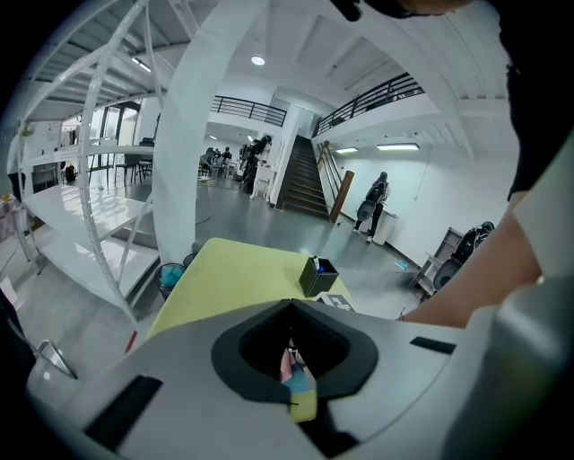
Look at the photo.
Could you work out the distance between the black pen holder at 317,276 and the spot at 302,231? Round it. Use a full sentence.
Going straight from the black pen holder at 317,276 to the spot at 302,231 covers 1.7 metres.

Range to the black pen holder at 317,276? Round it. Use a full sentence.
In camera coordinates, the black pen holder at 317,276 has a depth of 0.4 metres.

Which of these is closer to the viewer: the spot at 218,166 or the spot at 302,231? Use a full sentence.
Of the spot at 302,231 and the spot at 218,166, the one nearer the lens is the spot at 302,231.

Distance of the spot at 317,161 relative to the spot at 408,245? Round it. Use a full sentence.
Taking depth into account, the spot at 408,245 and the spot at 317,161 are 3.6 metres apart.

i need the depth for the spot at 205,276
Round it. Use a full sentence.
The distance from the camera to the spot at 205,276 comes out to 0.4 metres.

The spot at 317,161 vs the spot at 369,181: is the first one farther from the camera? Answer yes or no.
Yes.

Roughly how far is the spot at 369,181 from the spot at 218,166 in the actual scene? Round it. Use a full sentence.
The spot at 369,181 and the spot at 218,166 sit about 5.0 metres from each other.

